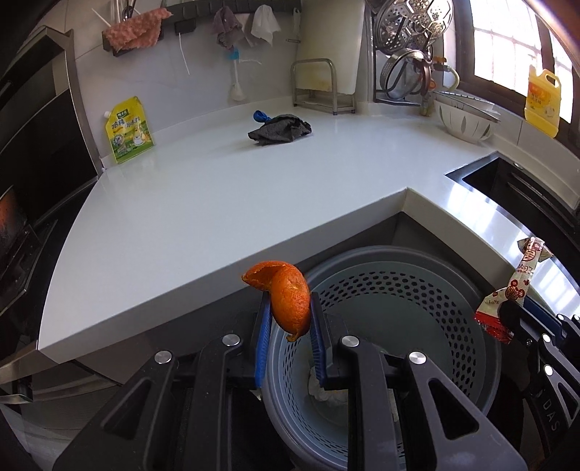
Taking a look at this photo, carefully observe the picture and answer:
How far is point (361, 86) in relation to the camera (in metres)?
0.497

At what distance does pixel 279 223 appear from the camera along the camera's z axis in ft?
0.677

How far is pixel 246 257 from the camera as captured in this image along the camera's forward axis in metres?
0.180

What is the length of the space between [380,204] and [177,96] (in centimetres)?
63.6

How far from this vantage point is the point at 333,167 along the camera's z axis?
28.4cm

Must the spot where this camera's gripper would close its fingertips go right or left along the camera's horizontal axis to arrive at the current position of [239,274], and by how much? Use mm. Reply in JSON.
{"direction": "left", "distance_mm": 43}

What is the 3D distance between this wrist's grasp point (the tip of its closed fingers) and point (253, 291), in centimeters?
9.4

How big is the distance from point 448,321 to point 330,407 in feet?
0.823

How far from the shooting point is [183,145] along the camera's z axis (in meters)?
0.461

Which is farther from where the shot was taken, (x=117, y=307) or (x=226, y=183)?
(x=226, y=183)

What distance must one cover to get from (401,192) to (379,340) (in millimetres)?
293

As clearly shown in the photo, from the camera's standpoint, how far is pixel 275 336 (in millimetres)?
200

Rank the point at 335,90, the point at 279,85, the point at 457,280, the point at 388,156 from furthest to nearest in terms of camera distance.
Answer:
1. the point at 279,85
2. the point at 335,90
3. the point at 388,156
4. the point at 457,280

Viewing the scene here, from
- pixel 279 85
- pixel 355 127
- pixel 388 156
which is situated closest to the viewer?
pixel 388 156

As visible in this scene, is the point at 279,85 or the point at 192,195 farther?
the point at 279,85

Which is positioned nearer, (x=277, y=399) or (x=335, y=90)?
(x=277, y=399)

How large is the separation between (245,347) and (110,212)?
34.1 centimetres

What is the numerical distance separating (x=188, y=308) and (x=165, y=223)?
0.347ft

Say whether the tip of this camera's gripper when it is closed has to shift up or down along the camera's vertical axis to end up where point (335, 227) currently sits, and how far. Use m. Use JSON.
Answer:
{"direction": "up", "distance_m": 0.049}

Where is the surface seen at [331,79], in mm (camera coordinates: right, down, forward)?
(111, -430, 465)

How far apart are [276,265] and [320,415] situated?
358 mm

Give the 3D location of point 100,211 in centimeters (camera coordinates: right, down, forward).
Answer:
(-32.9, -5.3, 27.8)

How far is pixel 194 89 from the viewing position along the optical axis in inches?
19.70

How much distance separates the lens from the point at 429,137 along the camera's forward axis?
40.9 cm

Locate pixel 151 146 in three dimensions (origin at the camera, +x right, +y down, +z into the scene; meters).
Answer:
(-0.406, -0.280, 0.517)

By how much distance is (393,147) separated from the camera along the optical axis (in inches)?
13.44

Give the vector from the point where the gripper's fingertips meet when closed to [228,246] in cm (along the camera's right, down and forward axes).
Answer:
(-5.4, -3.1, 5.9)
